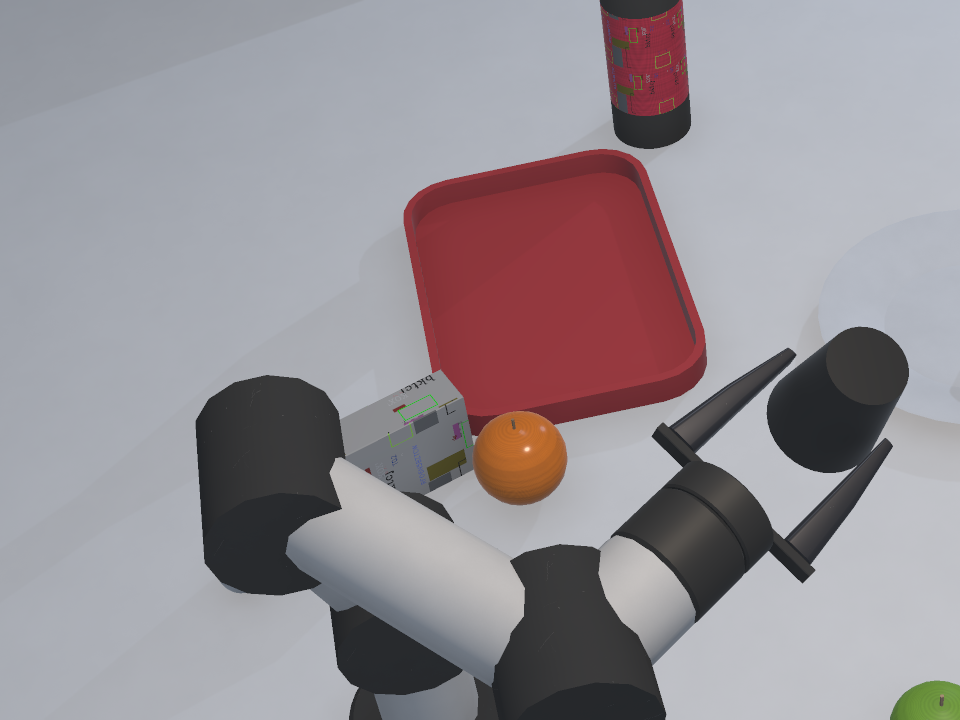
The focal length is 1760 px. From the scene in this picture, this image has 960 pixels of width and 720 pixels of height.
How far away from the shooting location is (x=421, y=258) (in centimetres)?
163.1

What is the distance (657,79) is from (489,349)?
319 millimetres

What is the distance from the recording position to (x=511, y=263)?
5.276ft

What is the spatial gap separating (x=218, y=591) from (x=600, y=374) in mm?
368

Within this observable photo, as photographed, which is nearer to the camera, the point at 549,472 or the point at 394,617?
the point at 394,617

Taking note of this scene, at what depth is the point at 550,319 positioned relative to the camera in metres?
1.55

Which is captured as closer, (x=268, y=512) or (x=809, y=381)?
(x=268, y=512)

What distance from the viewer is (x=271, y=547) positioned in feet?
3.35

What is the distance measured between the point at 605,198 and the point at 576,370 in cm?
22.7

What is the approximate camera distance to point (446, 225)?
166.0cm

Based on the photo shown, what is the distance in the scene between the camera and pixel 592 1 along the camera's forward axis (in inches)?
74.62

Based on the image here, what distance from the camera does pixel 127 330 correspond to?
1.62 meters

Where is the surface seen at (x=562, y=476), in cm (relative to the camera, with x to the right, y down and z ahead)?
(6.5, 9.2, 138.5)

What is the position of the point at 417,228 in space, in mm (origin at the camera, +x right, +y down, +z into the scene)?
(-59, -124, 1663)

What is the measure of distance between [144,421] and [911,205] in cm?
71.3

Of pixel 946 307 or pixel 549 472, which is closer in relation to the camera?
pixel 549 472

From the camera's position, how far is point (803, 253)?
1567mm
